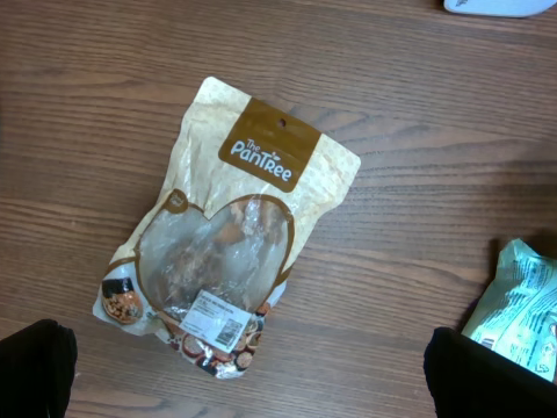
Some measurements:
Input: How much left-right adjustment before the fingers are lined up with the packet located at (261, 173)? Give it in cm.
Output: Right: 1.3 cm
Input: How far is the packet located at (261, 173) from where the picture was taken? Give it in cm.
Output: 30.7 cm
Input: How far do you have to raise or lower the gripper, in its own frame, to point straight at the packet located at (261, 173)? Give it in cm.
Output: Down: 3.6 cm
